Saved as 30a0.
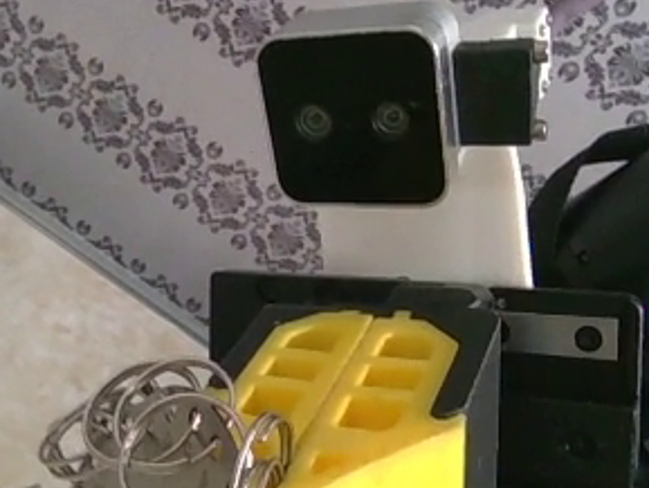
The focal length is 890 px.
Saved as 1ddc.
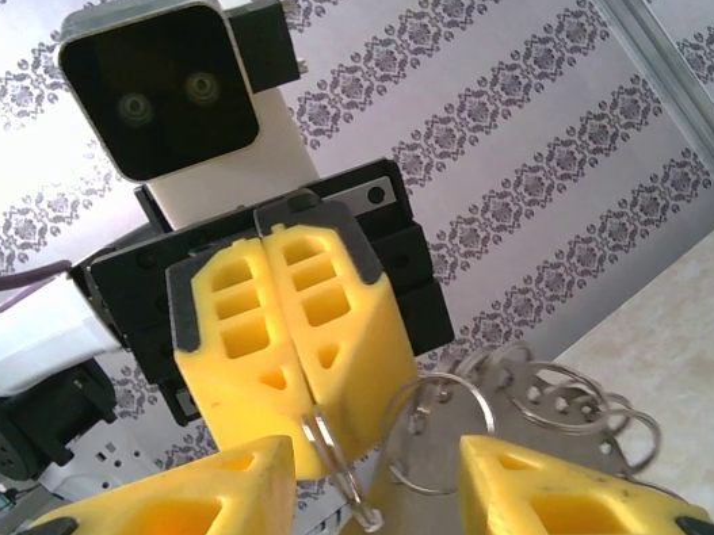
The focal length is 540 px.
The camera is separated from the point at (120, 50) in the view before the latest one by 0.70m.
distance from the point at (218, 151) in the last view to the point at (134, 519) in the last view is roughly 0.11m
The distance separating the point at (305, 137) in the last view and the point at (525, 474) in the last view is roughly 0.71m.
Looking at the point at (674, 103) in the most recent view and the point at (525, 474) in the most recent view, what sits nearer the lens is the point at (525, 474) in the most recent view.
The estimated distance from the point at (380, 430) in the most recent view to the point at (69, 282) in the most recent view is 0.26m.
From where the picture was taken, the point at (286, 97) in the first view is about 0.20m away.
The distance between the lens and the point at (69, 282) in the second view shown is 0.31m.
